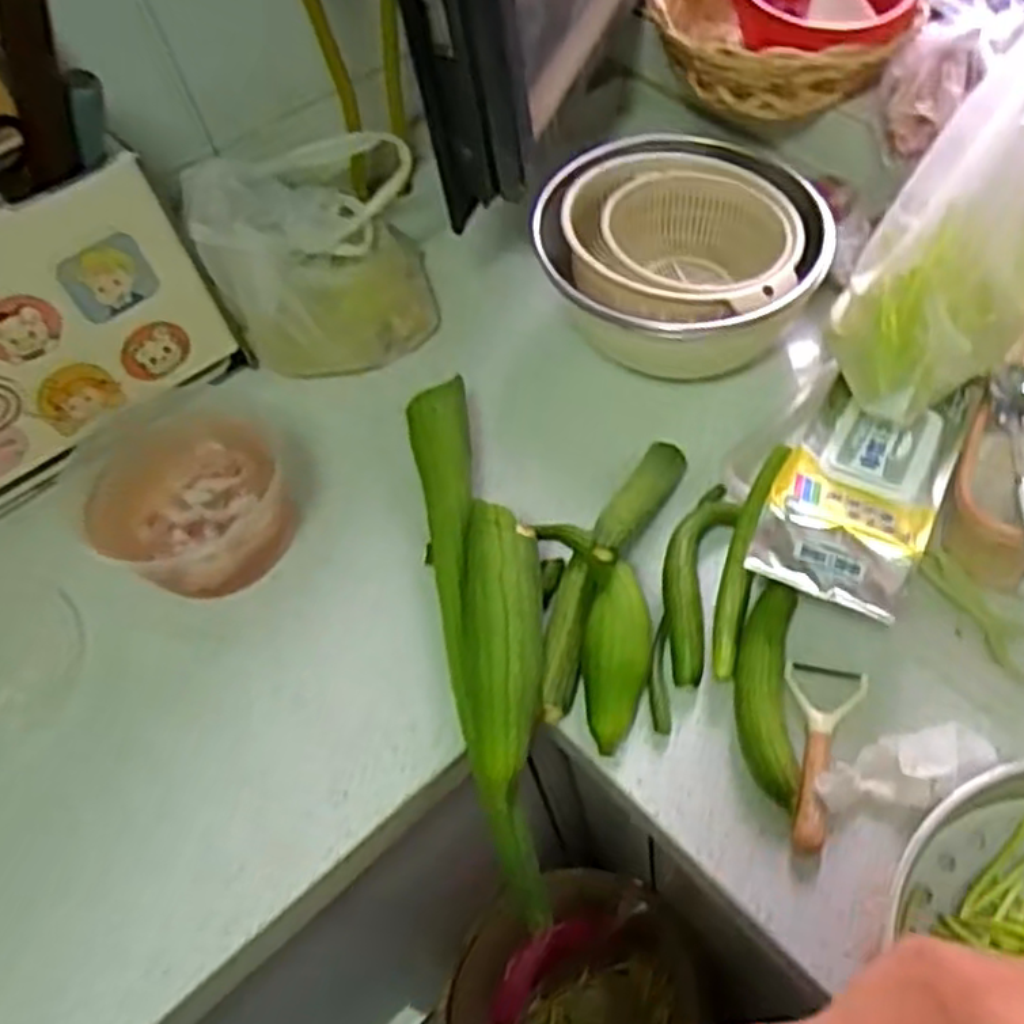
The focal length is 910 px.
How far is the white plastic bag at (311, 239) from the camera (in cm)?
82.0
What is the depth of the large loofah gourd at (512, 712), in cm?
63.4
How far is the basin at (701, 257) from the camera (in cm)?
84.4
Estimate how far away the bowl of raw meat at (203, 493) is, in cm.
73.7
